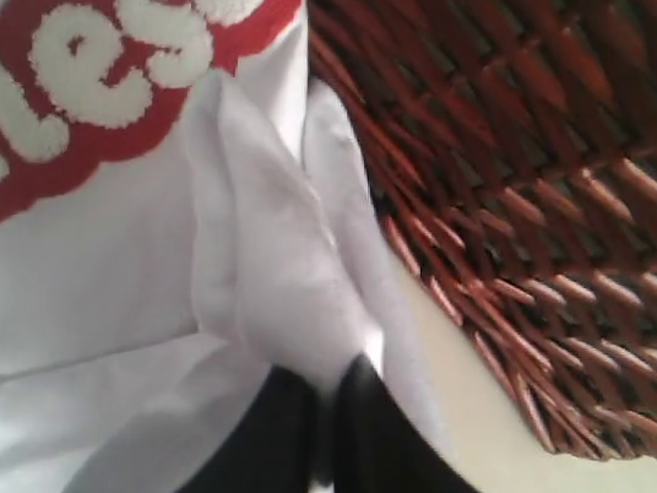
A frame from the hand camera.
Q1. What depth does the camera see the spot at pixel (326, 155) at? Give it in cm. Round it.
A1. 22

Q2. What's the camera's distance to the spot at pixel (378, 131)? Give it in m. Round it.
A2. 0.22

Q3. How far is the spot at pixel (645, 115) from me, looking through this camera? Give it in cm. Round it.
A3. 15

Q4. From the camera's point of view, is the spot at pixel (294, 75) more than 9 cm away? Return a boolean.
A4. True

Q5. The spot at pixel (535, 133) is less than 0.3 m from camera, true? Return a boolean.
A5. True

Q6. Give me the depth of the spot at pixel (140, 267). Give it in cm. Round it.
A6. 20

